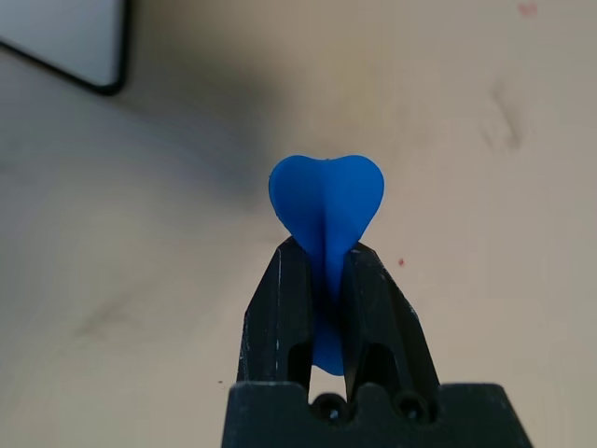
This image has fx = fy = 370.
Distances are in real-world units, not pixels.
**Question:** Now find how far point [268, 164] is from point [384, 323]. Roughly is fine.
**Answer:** Roughly 5 in in a straight line.

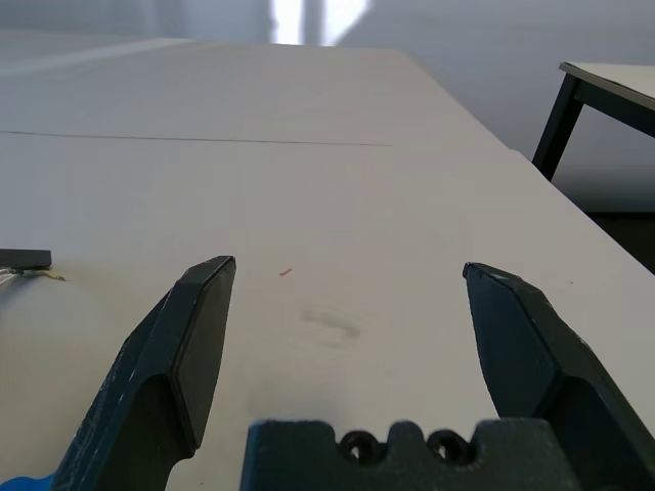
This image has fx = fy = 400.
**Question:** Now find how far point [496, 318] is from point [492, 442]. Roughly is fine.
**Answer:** Roughly 2 in in a straight line.

